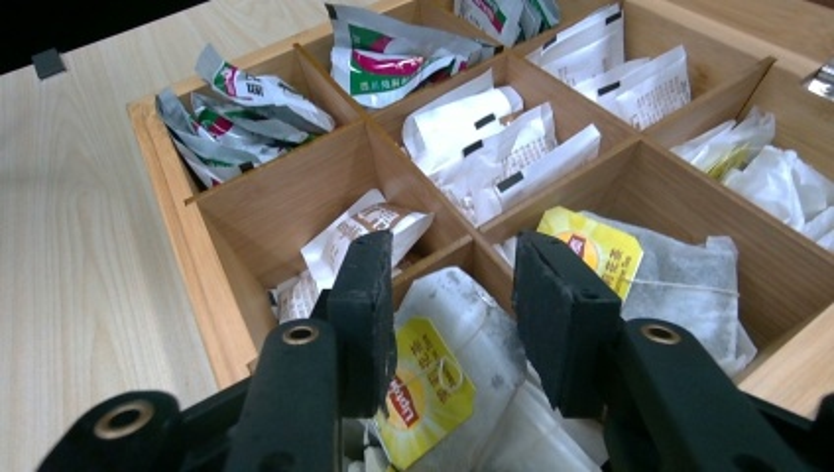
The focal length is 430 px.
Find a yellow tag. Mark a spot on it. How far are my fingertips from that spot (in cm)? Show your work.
Where the fingertips would meet: at (450, 260), depth ≈ 11.2 cm
Yellow tag: at (608, 250), depth ≈ 13.2 cm
Forward = object depth - fingertip depth = 13.2 - 11.2 = 2.0 cm
Right of the fingertips ≈ 5.1 cm
Down from the fingertips ≈ -0.2 cm
Straight-line distance = √(forward² + right² + down²) = √(2.0² + 5.1² + (-0.2)²) = 5.5 cm
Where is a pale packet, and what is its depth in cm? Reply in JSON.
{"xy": [372, 215], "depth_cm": 16.5}
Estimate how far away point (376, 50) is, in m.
0.20
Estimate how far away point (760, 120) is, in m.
0.17
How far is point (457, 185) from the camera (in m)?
0.15
